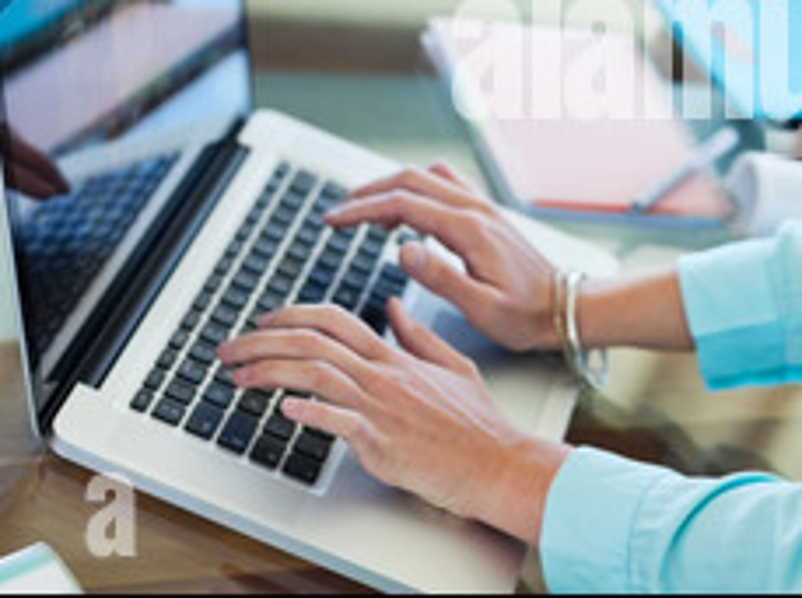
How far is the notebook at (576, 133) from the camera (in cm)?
129.5
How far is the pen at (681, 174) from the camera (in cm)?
127.1
